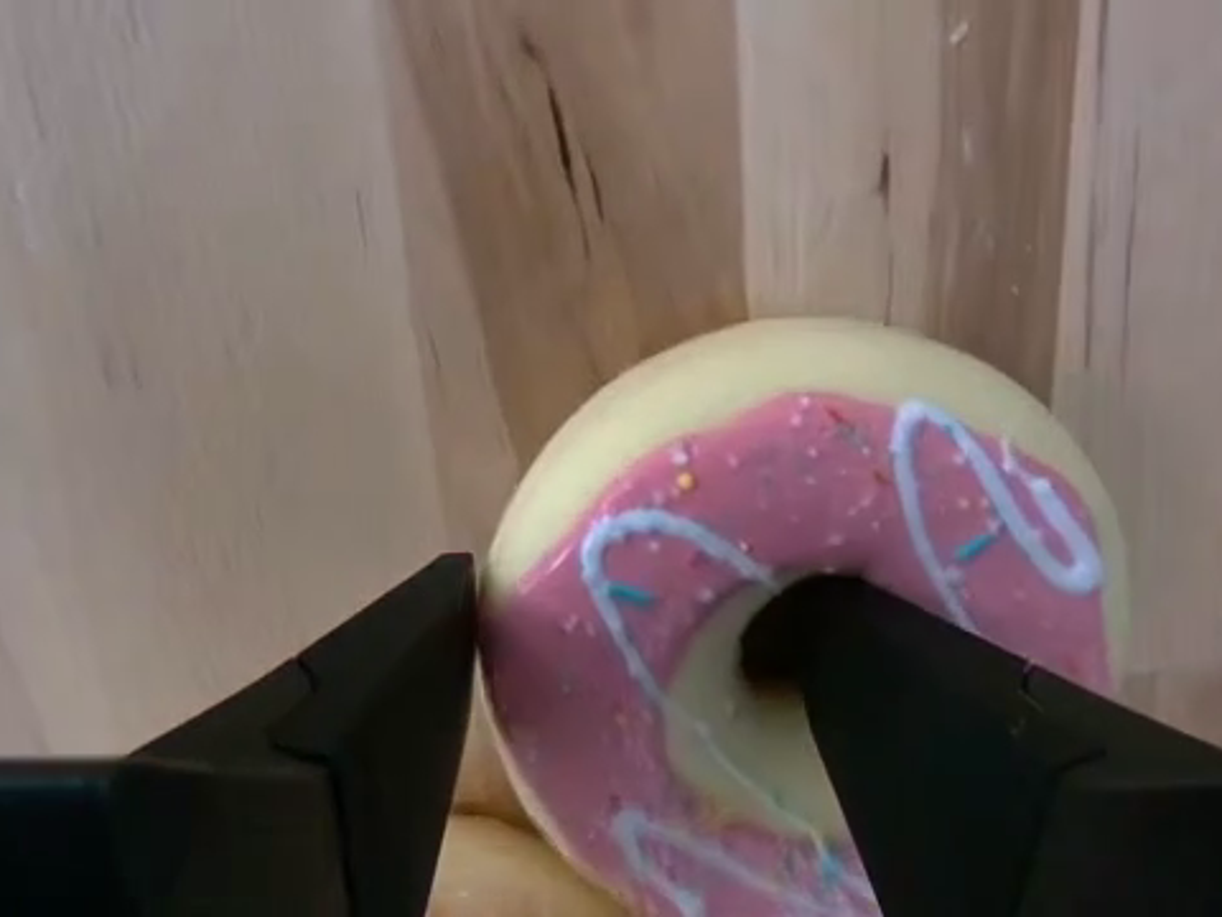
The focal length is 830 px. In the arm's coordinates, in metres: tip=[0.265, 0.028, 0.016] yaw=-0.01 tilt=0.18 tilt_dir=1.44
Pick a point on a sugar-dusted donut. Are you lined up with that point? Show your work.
Sugar-dusted donut: pixel (808, 444)
Where the gripper would land: (640, 610)
Offset right in the image: about 0.017 m
Offset up in the image: about 0.024 m
Image right, in the arm's axes = (cos(yaw), sin(yaw)) = (cos(-0.01), sin(-0.01)) = (1.000, -0.010)
Image up, in the arm's axes = (-sin(yaw), cos(yaw)) = (0.010, 1.000)
Move = offset right * image right + offset up * image up = 0.017 * (1.000, -0.010) + 0.024 * (0.010, 1.000) = (0.017, 0.024) m
New position = tip + move = (0.265, 0.028) + (0.017, 0.024) = (0.282, 0.052) m
Length of the move = sqrt(0.017^2 + 0.024^2) = 0.029 m
Lined up (within 0.02 m)? 0.029 >= 0.02, so no
